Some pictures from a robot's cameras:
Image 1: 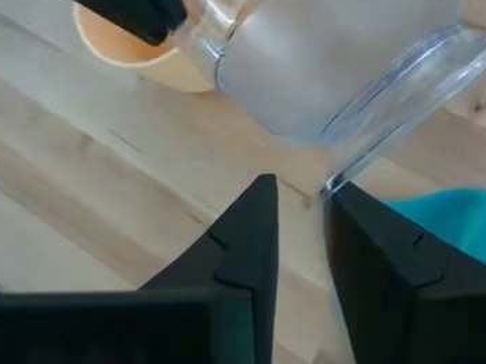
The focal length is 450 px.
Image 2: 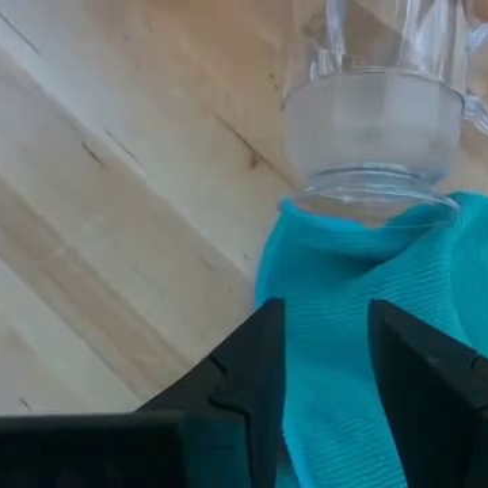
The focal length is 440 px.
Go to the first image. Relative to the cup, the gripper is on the right.
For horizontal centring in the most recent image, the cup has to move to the left.
